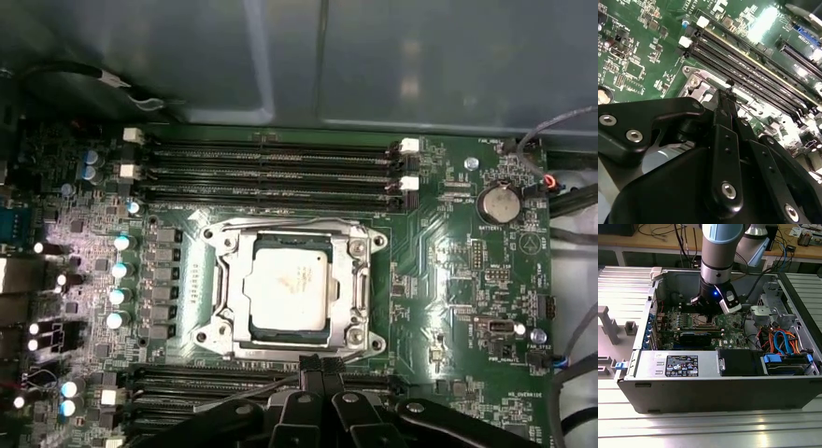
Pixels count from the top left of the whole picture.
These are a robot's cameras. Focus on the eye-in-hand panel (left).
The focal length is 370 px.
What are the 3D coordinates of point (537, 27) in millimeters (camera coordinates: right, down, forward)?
(80, -68, 123)

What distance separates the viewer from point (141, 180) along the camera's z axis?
7.81 inches

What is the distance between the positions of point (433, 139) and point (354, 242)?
7.7 centimetres

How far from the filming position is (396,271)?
0.203 meters

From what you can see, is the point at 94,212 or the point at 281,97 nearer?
the point at 281,97

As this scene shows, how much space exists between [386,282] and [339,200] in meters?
0.052

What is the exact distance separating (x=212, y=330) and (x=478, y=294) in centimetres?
14.6

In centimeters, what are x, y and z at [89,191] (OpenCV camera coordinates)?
(-11.9, -2.2, 20.9)

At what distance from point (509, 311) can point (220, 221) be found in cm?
16.7

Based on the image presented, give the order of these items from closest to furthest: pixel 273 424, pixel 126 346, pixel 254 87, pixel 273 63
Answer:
pixel 273 424, pixel 273 63, pixel 254 87, pixel 126 346

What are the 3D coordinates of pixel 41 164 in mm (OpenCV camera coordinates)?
(-148, -38, 211)

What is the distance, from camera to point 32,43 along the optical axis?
0.146 m

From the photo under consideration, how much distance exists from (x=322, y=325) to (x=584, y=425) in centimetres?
15.7

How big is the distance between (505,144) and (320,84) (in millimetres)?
116

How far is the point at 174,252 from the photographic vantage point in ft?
0.657

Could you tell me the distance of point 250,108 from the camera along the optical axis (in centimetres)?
20.2

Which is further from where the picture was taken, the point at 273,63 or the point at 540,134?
the point at 540,134

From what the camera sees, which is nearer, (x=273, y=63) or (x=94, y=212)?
(x=273, y=63)

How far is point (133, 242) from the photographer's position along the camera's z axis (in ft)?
0.662

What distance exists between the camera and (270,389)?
7.55 inches

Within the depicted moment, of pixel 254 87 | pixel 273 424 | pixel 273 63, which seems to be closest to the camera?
pixel 273 424

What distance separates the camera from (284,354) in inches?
7.72

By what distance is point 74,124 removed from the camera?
0.196 meters
